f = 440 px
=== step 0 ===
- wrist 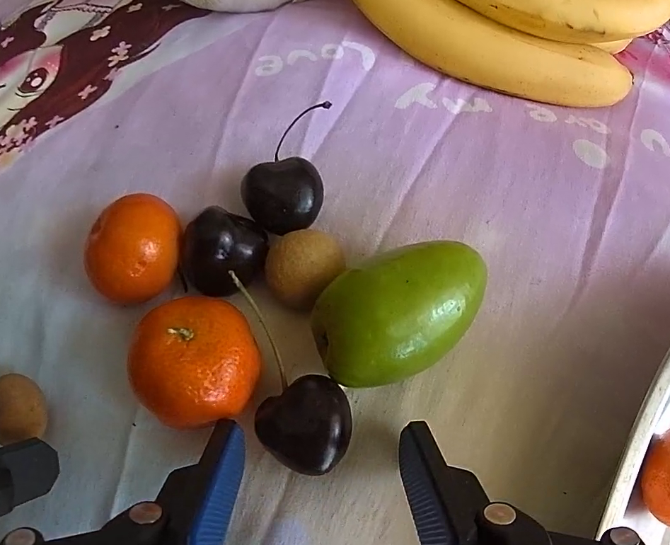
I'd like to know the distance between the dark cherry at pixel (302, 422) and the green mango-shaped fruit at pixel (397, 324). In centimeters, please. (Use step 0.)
3.7
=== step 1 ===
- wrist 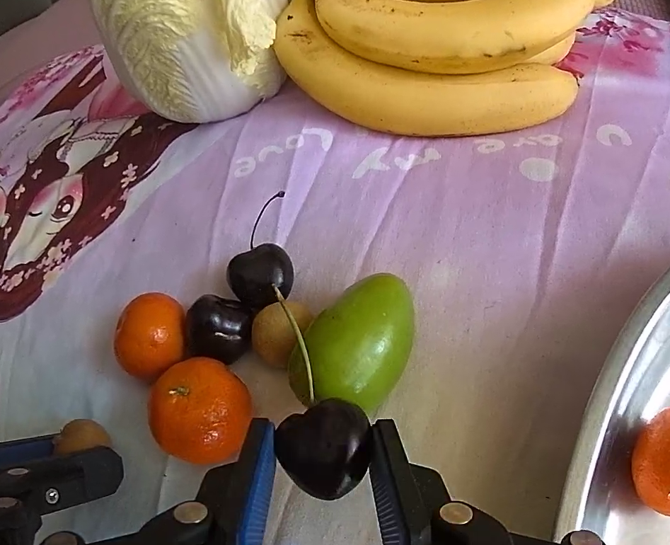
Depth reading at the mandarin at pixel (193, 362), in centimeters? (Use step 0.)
11.0
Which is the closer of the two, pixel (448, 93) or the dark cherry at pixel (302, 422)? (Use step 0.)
dark cherry at pixel (302, 422)
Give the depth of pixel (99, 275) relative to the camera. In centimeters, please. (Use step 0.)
12.6
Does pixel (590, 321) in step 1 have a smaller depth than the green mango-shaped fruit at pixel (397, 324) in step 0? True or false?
false
